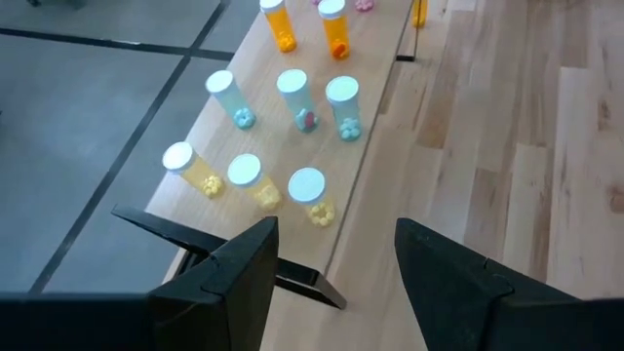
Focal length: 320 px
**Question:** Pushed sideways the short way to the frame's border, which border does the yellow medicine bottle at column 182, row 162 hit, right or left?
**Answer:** left

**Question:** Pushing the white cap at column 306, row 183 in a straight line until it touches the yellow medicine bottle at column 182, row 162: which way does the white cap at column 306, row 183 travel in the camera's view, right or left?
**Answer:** left

